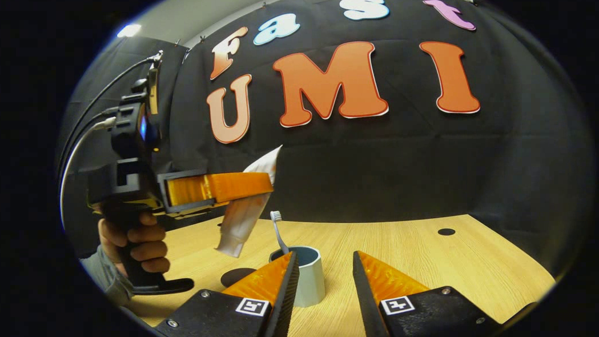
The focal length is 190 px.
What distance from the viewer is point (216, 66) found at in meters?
0.758

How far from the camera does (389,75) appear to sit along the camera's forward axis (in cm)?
46.4

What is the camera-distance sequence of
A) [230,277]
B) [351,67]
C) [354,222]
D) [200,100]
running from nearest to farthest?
[230,277] < [351,67] < [354,222] < [200,100]

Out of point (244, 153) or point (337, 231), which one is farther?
point (244, 153)

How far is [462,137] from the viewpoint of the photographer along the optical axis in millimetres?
401

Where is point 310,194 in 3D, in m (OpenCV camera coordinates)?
(0.042, 0.111, 0.681)

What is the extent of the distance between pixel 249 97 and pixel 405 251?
2.643 feet

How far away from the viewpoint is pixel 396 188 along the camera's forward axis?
21.42 inches

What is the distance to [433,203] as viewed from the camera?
1.623ft

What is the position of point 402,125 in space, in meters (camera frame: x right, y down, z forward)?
(0.317, -0.155, 0.491)

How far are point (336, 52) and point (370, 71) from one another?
5.86 inches

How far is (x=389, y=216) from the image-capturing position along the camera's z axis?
573 millimetres

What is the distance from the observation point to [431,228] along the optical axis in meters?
0.425

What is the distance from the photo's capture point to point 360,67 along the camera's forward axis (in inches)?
19.46

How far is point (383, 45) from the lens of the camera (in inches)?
17.37

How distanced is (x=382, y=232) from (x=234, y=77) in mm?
919

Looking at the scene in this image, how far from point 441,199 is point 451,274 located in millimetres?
368

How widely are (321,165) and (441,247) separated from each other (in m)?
0.479

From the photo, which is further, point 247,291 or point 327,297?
point 327,297

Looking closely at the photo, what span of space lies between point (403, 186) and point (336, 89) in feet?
1.406

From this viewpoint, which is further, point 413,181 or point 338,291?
point 413,181

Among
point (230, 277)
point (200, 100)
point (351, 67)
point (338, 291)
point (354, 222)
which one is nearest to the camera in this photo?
point (338, 291)

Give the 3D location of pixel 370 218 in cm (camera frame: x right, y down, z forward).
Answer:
(25.4, 20.6, 60.5)
